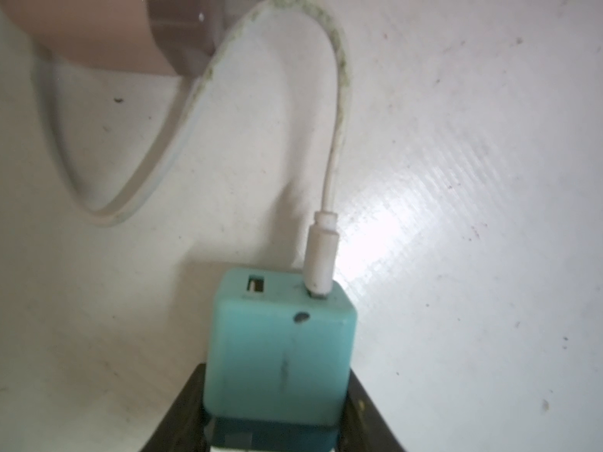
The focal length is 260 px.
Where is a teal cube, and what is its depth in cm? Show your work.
Position in the image: (281, 349)
Endpoints: (208, 354), (349, 372)
Apparent size = sqrt((349 - 208)^2 + (372 - 354)^2) = 142 px
Actual size ≈ 4.1 cm
Distance from the camera = focal length * actual size / apparent size = 260 * 4.1 / 142 = 7.5 cm
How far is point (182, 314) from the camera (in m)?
0.093
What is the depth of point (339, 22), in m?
0.081
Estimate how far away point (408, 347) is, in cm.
10.4
